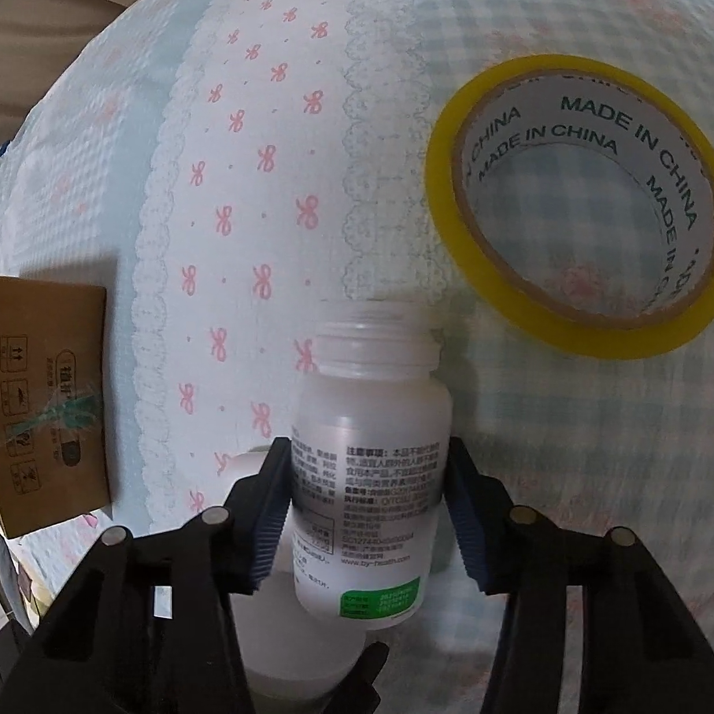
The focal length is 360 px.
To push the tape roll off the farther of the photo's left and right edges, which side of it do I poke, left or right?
Right.
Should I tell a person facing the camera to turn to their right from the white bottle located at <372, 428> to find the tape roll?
No.
